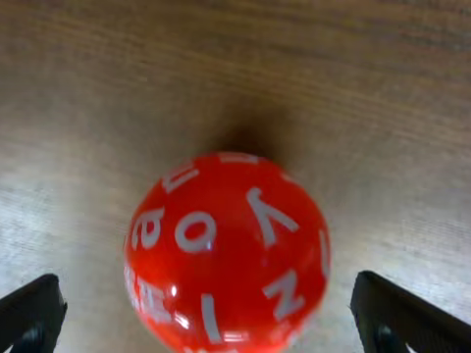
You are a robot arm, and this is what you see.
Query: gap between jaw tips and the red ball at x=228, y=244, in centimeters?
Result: 2.1 cm from the fingertips.
